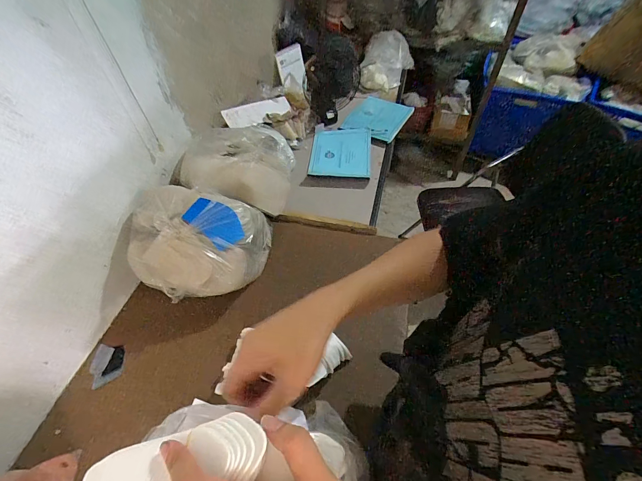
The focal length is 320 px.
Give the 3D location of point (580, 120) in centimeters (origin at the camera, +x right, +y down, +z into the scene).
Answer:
(139.5, -64.3, 171.8)

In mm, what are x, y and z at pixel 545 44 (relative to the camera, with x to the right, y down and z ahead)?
(1359, -1186, 1936)

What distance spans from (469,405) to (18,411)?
2.608 feet

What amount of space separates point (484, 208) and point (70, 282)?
1725 millimetres

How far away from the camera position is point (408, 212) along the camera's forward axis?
6.518 ft

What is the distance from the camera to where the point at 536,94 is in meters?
1.77

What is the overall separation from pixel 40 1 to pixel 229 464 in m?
0.79

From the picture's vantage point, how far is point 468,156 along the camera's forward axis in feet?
7.11

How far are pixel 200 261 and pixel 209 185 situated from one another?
27.6 centimetres

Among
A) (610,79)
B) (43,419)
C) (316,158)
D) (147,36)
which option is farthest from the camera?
(610,79)

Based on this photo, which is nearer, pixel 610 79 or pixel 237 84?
pixel 237 84

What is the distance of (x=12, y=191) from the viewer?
0.56 meters

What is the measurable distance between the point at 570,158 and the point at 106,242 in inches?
86.42

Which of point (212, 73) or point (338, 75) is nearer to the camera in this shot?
point (212, 73)

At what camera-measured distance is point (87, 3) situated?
0.62 meters

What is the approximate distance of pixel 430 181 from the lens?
7.504 feet

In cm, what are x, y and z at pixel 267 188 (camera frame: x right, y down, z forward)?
(-15.9, -15.5, 94.9)

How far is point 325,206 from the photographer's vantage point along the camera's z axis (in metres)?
1.13

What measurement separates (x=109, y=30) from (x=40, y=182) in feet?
1.17

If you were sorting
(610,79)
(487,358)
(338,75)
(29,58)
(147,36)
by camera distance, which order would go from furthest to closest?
(610,79) > (338,75) > (147,36) > (29,58) > (487,358)

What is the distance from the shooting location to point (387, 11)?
1.29 m

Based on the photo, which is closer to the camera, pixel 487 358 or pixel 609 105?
pixel 487 358

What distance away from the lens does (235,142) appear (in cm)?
97.4
